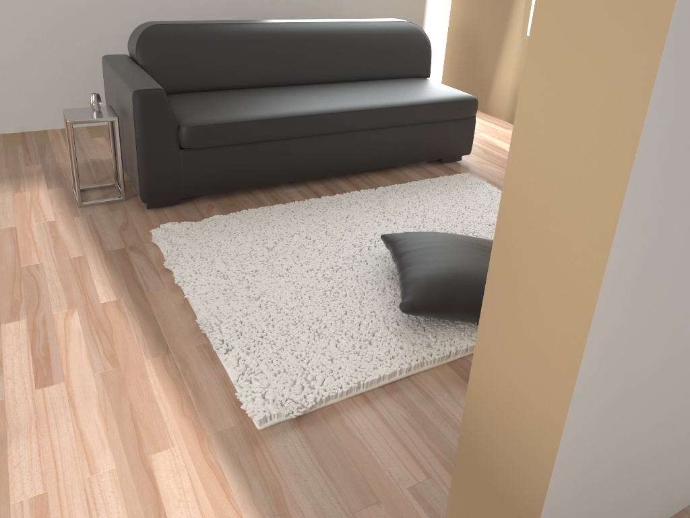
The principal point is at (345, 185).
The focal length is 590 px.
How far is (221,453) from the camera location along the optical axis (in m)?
1.69

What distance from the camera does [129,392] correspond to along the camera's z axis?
189cm

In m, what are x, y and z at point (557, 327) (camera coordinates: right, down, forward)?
(0.39, 0.26, 1.08)

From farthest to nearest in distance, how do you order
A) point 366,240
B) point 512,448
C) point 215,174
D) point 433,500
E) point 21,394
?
point 215,174, point 366,240, point 21,394, point 433,500, point 512,448

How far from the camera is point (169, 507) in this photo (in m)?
1.53

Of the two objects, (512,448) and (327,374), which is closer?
(512,448)

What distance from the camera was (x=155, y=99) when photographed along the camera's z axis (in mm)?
2883

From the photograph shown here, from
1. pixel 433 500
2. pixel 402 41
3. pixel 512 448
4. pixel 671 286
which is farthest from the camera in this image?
pixel 402 41

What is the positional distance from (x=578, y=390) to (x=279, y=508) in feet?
2.92

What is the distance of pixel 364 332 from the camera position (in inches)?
86.5

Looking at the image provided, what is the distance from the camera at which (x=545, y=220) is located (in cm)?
107

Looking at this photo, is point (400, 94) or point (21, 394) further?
point (400, 94)

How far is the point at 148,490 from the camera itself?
61.8 inches

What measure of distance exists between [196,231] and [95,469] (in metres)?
1.36

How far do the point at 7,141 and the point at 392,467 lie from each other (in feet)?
11.3

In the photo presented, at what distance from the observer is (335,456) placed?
1.71 m

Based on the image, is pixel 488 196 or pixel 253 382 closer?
pixel 253 382

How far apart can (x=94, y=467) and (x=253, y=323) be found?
73 centimetres

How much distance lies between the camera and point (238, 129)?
3.12 meters

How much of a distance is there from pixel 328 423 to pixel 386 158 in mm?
2124

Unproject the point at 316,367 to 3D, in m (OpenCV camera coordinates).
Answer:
(-0.10, 0.61, 2.00)

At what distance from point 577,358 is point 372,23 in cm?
347

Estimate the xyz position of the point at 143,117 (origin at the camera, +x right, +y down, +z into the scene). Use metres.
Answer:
(-0.98, -0.33, 2.88)
